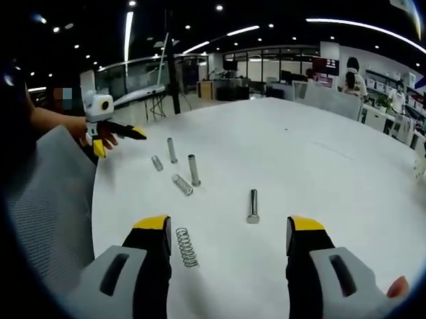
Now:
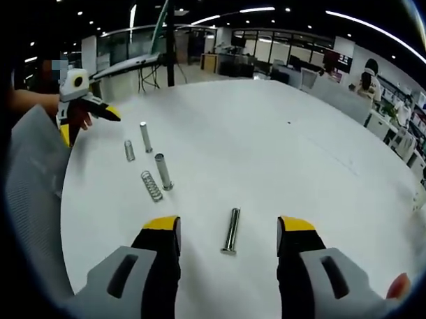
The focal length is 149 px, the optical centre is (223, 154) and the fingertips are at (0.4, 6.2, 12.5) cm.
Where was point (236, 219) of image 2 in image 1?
[254, 196]
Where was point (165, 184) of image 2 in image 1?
[195, 181]
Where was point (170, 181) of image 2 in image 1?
[198, 179]
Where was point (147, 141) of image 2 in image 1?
[173, 153]
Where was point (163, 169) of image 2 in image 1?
[193, 168]
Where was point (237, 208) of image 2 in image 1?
[254, 189]
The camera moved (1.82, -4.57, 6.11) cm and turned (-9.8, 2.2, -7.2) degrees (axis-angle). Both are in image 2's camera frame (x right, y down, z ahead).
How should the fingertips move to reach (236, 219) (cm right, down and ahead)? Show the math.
In image 1: (254, 196)
Lens distortion: small
Corrected for the turn = (254, 196) rotated by (9.8, -2.2, 7.2) degrees = (243, 172)
Disparity in y = 172 − 219 = -47 px
Pixels from centre = 172 − 154 = 18 px
Depth = (focal length × move down − pixels from centre × move ahead) ÷ disparity = (149 × (-4.57) − 18 × 6.11) ÷ (-47) = (-680.93 − 109.98) ÷ (-47) = -790.91 ÷ (-47) = 16.8 cm
Right of the camera ≈ 1.6 cm
Down from the camera ≈ 7.8 cm
From the fingertips = (right, down, depth) − fingertips = (1.6, 7.8, 16.8) − (0.4, 6.2, 12.5) = (1.2, 1.6, 4.3) cm
Between the fingers? no
